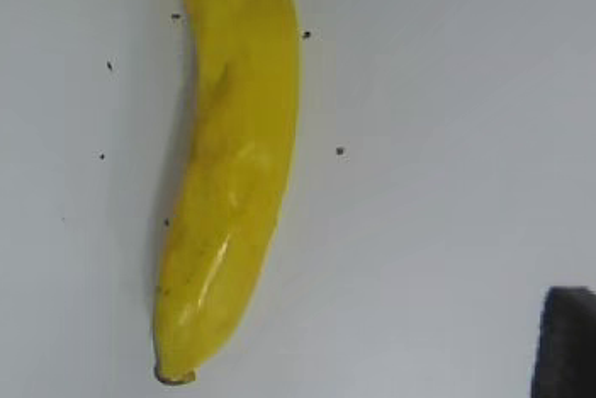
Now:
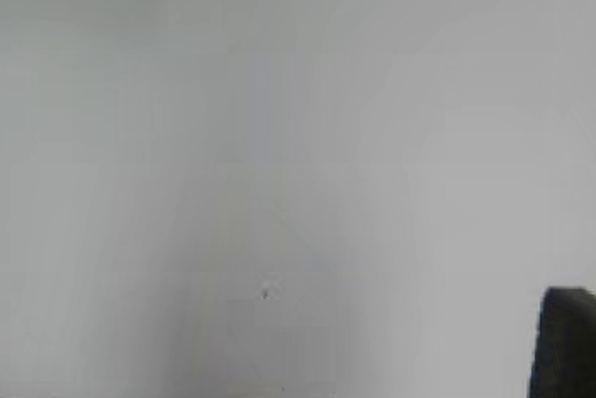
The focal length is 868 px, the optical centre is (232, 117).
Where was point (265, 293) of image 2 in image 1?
out of view
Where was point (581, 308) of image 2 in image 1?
on the gripper
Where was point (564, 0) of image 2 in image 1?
out of view
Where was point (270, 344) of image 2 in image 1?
out of view
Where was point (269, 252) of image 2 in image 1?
out of view
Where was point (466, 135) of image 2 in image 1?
out of view
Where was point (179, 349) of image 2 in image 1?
out of view
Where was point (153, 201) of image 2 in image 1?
out of view
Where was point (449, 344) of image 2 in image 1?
out of view
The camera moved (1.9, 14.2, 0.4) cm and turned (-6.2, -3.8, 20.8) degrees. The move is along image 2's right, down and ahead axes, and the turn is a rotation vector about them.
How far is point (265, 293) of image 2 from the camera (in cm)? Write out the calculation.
Match in image 1: out of view, so can't triangulate
Depth by eye ≈ 33.6 cm
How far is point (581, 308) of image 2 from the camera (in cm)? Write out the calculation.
Match in image 1: it moves with the camera, so can't triangulate
Depth by eye ≈ 11.1 cm
